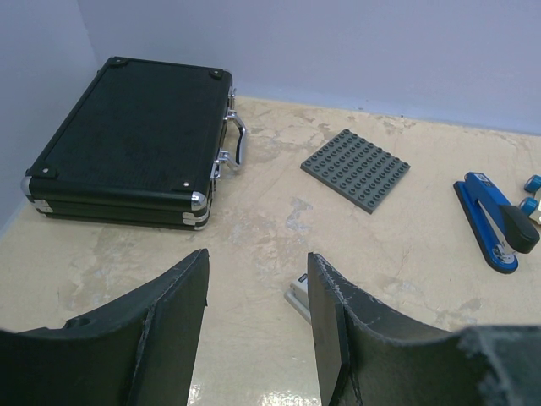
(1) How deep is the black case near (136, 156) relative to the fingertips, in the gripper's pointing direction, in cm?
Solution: 23 centimetres
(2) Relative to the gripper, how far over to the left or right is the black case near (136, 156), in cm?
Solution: 16 centimetres to the left
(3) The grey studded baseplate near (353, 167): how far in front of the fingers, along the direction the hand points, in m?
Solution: 0.30 metres
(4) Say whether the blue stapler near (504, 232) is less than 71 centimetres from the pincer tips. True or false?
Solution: true
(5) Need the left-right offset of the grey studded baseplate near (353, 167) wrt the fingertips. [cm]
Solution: 13 centimetres to the right
